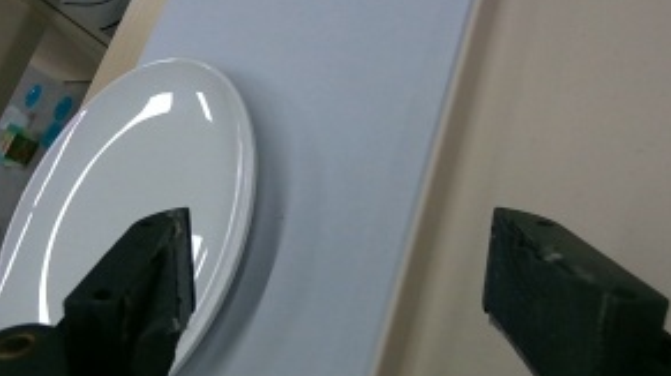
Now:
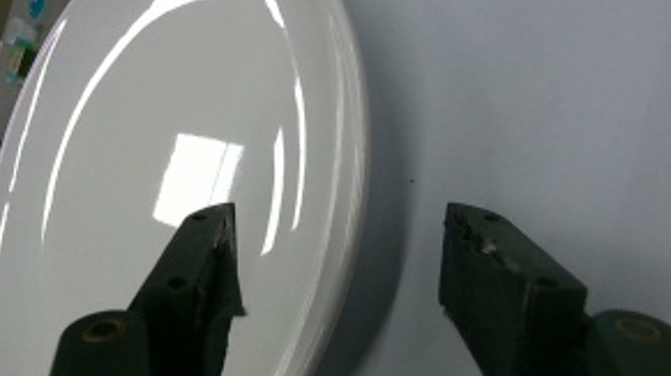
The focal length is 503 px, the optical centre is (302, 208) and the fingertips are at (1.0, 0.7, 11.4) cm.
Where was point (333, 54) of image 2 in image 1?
[237, 143]
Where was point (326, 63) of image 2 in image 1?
[233, 148]
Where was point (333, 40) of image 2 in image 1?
[238, 135]
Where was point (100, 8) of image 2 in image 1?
[103, 115]
